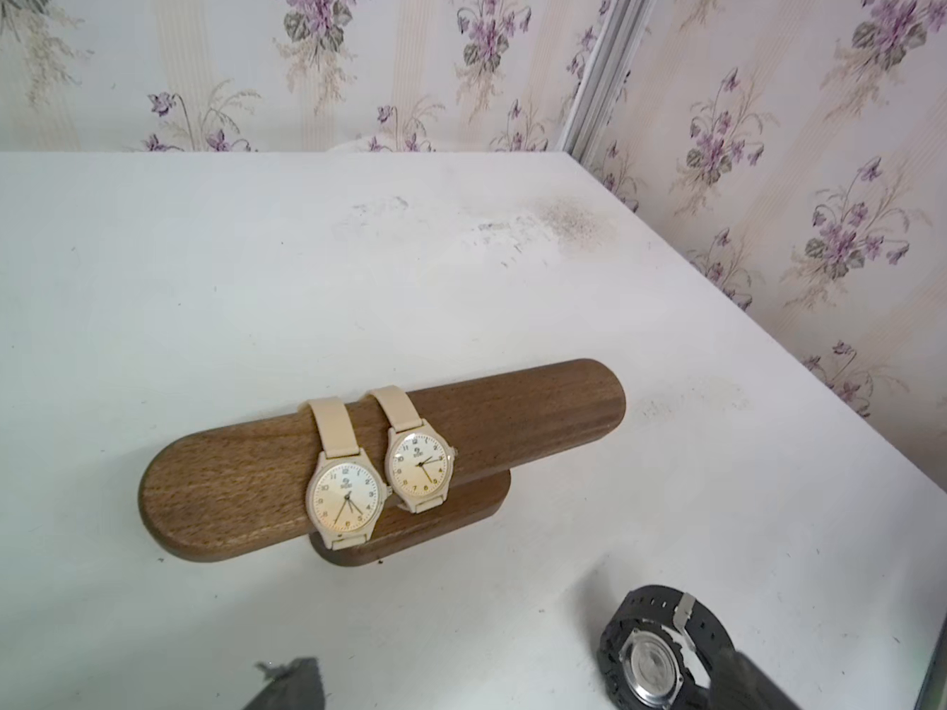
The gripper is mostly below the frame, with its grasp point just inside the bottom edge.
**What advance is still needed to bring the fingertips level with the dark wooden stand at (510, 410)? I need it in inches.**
Approximately 6.9 inches

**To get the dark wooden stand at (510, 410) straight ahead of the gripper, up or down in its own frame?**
Down

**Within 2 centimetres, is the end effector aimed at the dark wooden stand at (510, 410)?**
No

